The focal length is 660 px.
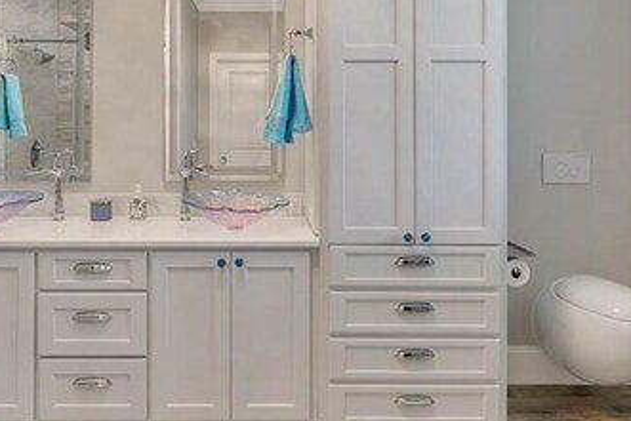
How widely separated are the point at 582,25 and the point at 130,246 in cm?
234

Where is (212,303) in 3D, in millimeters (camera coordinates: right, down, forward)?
(-410, 362, 2623)

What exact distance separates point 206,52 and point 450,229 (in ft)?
4.64

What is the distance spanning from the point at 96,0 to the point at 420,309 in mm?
2062

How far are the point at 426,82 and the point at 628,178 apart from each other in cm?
135

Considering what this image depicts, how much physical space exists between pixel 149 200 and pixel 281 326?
97 centimetres

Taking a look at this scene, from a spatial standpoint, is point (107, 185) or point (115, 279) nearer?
point (115, 279)

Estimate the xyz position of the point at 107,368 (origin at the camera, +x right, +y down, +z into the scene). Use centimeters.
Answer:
(-82, 61, 262)

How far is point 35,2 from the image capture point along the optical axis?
3015 millimetres

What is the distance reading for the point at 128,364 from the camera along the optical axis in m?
2.62

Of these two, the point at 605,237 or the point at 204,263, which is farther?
the point at 605,237

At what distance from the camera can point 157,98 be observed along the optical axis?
311 centimetres

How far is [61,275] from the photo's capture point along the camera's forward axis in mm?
2573

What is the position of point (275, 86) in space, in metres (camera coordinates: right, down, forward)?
(-0.19, -0.60, 3.11)

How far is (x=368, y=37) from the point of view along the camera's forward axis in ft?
8.23

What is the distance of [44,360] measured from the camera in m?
2.59

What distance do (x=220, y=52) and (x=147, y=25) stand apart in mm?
380

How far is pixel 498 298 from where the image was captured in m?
2.67

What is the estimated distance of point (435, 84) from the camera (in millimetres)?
2545

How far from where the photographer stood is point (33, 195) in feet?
9.26

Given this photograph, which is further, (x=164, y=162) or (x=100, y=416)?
(x=164, y=162)
